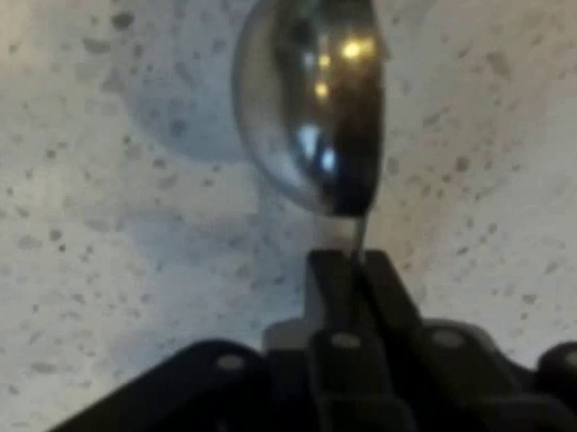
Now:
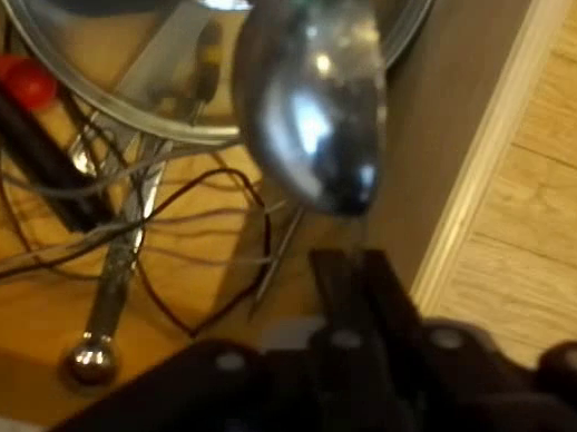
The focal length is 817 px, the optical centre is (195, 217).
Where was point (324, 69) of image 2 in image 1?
moved
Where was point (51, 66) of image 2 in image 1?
out of view
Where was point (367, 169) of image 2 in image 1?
moved
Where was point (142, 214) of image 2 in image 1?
out of view
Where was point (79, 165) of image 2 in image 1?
out of view
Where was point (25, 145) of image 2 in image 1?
out of view
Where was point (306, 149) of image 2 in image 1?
moved
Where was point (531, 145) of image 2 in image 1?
out of view
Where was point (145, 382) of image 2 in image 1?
on the gripper
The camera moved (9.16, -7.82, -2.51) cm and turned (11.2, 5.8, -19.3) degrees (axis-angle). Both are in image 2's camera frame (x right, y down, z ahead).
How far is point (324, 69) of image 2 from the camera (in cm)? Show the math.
Match in image 1: it moved, so can't triangulate
Estimated depth ≈ 13.0 cm
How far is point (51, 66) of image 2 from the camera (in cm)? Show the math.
Match in image 1: out of view, so can't triangulate
Estimated depth ≈ 29.5 cm
